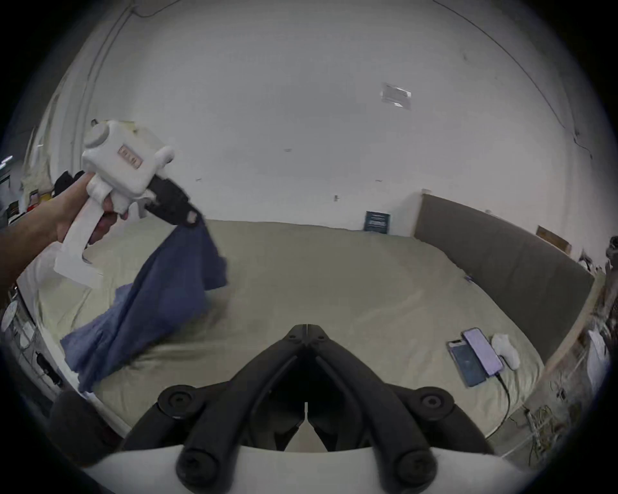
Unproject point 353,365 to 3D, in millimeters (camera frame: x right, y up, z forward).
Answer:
(19, -50, 66)

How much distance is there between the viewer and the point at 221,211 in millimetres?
1176

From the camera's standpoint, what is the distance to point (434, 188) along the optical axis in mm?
1073

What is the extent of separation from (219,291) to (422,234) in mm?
1129

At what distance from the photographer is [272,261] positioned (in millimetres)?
650

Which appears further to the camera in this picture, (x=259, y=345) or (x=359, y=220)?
(x=359, y=220)

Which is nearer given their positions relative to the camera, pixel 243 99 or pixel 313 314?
pixel 313 314

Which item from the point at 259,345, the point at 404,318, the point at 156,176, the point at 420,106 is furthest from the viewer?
the point at 420,106

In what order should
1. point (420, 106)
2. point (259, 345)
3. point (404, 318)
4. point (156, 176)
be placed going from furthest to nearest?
point (420, 106) → point (404, 318) → point (259, 345) → point (156, 176)

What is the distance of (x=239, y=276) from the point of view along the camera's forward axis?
1.763 feet

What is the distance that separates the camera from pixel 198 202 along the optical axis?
1153 millimetres

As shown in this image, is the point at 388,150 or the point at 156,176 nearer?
the point at 156,176

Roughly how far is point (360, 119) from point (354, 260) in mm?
894

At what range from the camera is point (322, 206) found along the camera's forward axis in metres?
1.16

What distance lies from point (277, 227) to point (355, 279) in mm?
606

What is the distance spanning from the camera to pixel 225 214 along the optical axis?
46.61 inches

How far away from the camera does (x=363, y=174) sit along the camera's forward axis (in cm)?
107.8

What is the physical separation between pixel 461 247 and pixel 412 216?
0.55 metres

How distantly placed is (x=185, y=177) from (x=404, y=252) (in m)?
1.50

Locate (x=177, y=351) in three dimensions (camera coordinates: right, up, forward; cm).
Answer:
(-26.2, -20.7, 26.4)

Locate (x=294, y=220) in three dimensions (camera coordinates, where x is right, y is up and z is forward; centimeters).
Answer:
(-9.6, 17.6, 119.7)

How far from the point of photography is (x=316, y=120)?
955 millimetres

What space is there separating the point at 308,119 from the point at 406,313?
113.2 cm
